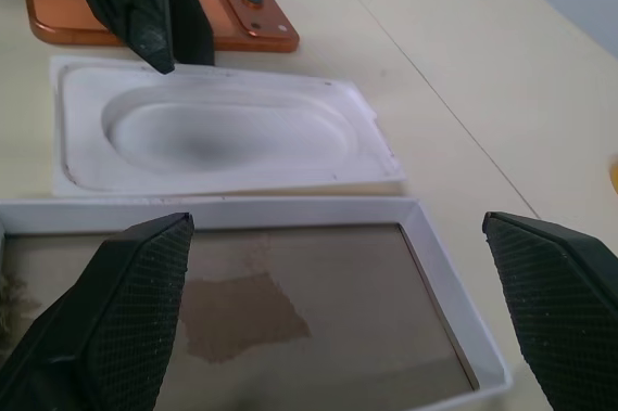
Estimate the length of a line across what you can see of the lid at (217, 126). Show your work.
Actual size ~ 17.1 cm
Edge pixels: (55, 126), (376, 126)
Size in pixels = 376 - 55 = 321 px
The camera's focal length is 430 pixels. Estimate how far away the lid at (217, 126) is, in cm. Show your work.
Depth = focal length * actual size / size in pixels = 430 * 17.1 / 321 = 22.9 cm
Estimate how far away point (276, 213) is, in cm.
18.7
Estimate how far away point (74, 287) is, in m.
0.064
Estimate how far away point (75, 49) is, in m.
0.221
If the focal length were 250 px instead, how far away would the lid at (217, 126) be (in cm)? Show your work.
Depth = focal length * actual size / size in pixels = 250 * 17.1 / 321 = 13.3 cm
